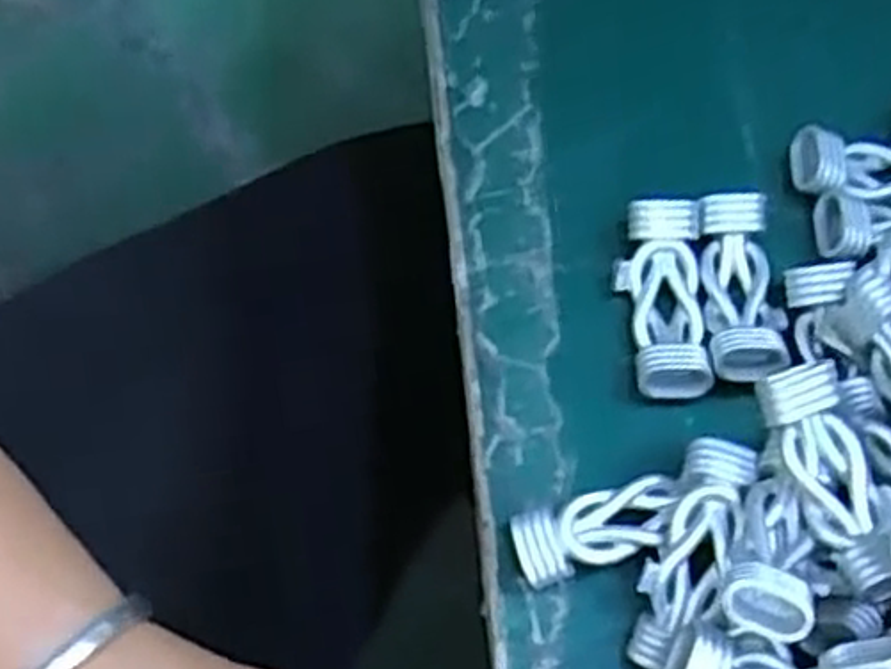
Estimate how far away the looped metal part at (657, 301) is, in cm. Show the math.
Edges: (651, 199), (670, 402)
Actual span ≈ 4.4 cm
Span in the image = √((670 − 651)² + (402 − 199)²) = 204 px
Focal length ≈ 1200 px
Distance from the camera = focal length × actual span / span in the image = 1200 × 4.4 / 204 = 25.9 cm
